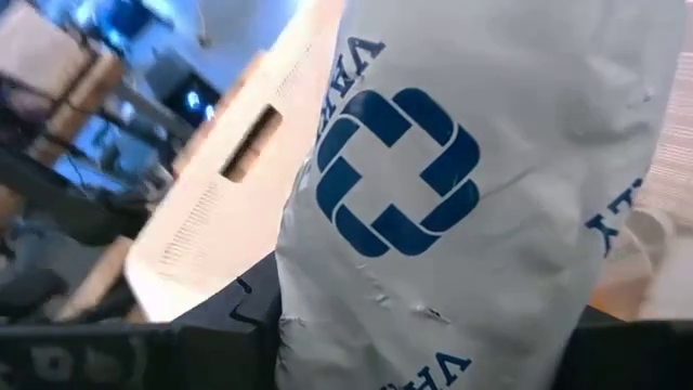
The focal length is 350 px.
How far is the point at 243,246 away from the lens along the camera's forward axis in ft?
1.143

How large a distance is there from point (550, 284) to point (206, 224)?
0.313 m

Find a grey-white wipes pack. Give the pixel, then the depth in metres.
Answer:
[434, 195], 0.054 metres

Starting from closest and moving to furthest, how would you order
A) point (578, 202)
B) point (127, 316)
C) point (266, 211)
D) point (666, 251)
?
point (578, 202)
point (666, 251)
point (266, 211)
point (127, 316)

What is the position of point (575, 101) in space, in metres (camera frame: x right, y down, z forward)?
(0.033, -0.013, 0.050)

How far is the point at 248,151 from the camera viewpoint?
1.074ft

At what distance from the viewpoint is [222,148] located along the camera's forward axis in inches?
12.25

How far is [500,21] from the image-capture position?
51 millimetres

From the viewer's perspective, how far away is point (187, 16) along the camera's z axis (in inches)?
114.50

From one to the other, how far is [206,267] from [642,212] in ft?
1.195

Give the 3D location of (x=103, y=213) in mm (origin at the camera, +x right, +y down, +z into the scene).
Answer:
(-349, 29, 507)

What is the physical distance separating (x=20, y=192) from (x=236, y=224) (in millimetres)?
372

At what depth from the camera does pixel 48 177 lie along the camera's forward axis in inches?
19.22

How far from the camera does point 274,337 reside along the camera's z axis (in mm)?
63

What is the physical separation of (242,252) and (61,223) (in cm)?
33.8

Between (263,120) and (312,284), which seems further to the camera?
(263,120)

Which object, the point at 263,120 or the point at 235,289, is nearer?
the point at 235,289

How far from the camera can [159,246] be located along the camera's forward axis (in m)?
0.299
